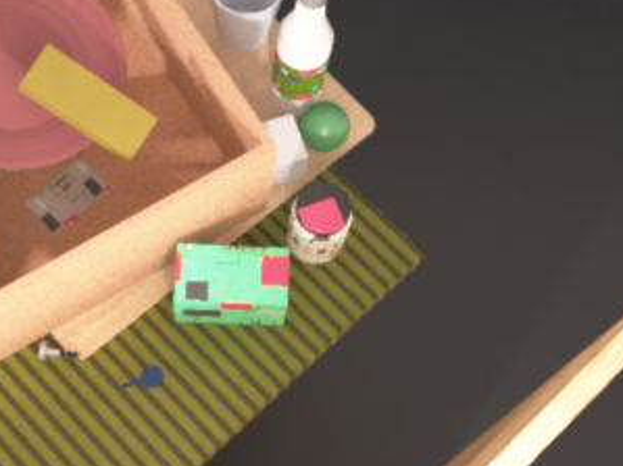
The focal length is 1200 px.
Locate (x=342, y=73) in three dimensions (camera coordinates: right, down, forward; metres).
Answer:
(0.061, -0.318, 2.402)

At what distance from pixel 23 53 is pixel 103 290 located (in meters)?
0.272

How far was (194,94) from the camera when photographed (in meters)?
1.356

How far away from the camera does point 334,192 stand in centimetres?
128.7

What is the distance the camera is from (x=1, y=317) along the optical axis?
3.839 ft

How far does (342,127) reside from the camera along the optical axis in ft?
4.483

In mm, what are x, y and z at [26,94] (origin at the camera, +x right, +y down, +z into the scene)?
(-299, -145, 1233)

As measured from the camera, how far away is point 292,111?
141.0cm

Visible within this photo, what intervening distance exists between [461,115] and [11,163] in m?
1.333

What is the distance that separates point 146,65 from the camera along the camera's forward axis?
4.671 ft

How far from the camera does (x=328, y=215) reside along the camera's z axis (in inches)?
50.27

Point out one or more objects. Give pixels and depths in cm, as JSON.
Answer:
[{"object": "bottle", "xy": [303, 50], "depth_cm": 128.5}, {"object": "box", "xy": [232, 283], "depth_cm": 126.0}]

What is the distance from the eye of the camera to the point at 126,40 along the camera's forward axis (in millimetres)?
1433
